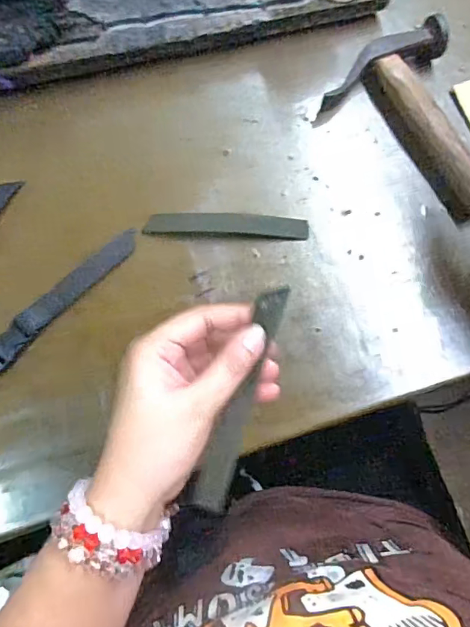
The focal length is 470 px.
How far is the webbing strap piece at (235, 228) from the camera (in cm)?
38.1
